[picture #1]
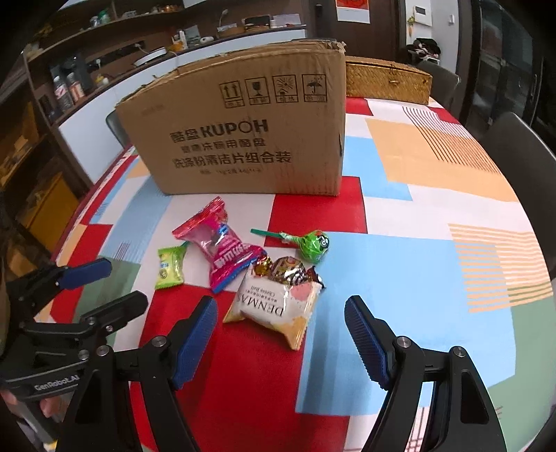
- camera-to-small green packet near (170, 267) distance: 18.0 centimetres
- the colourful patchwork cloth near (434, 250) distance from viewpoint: 16.7 centimetres
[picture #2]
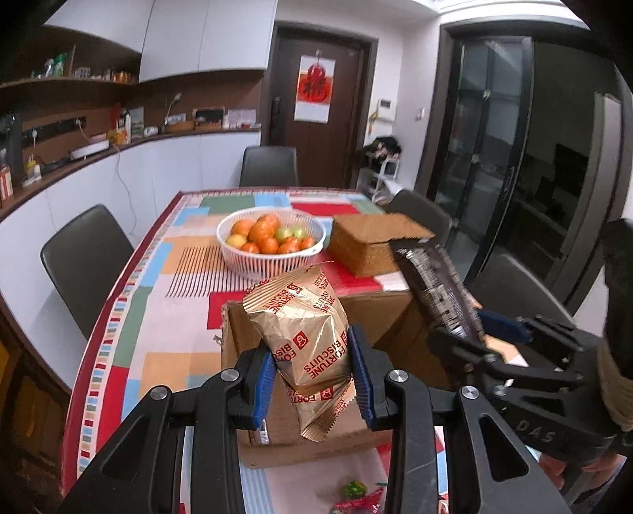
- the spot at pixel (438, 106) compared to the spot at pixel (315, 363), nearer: The spot at pixel (315, 363)
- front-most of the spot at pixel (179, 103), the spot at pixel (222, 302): The spot at pixel (222, 302)
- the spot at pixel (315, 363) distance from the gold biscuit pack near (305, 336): 1.3 centimetres
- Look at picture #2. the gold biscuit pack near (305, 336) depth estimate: 9.4 centimetres
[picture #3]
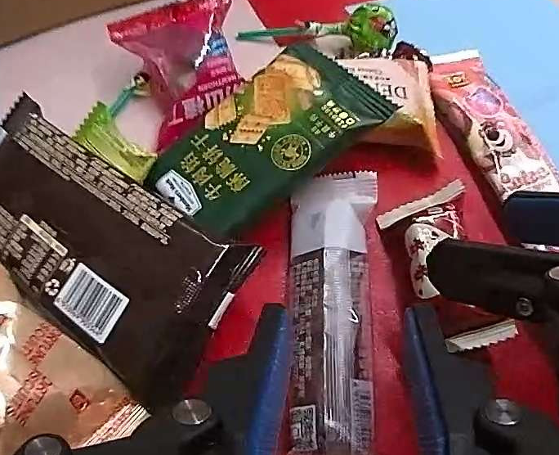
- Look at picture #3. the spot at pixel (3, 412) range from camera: 11.3 centimetres
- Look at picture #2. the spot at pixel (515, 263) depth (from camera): 51.5 centimetres
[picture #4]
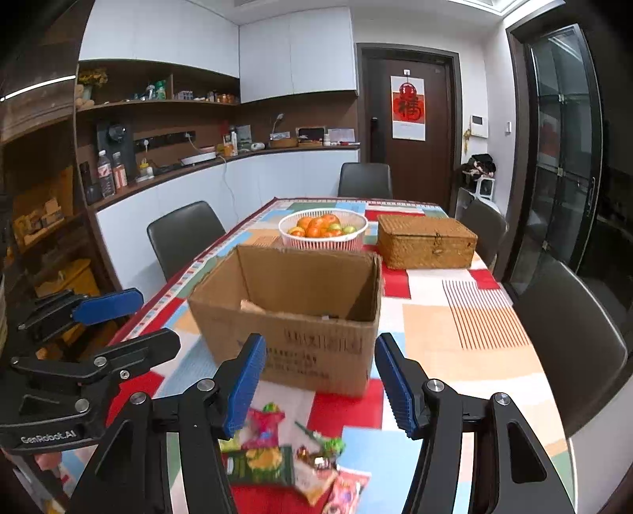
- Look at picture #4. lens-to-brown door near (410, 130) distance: 195.8 centimetres
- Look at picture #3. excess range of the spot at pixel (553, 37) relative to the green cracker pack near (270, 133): 7.9 centimetres
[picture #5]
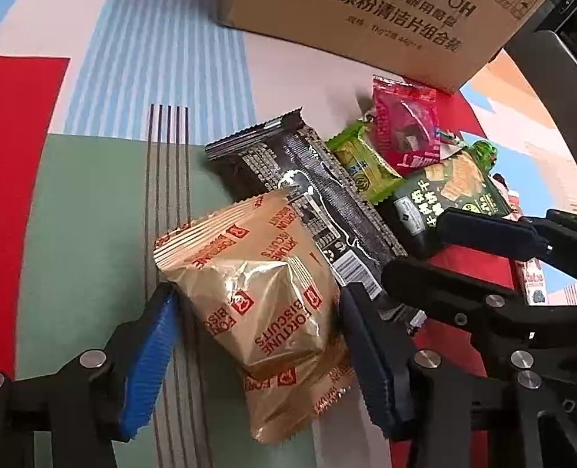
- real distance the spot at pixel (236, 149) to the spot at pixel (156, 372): 10.4 centimetres
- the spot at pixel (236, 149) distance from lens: 15.7 centimetres
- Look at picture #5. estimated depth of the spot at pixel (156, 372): 8.7 centimetres
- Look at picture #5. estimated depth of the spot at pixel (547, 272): 25.5 centimetres
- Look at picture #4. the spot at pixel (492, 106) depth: 136.8 centimetres
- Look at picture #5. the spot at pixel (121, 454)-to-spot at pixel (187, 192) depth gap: 5.4 centimetres
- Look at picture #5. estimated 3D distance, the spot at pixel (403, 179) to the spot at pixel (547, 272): 19.0 centimetres
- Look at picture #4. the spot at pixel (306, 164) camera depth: 190.3 centimetres
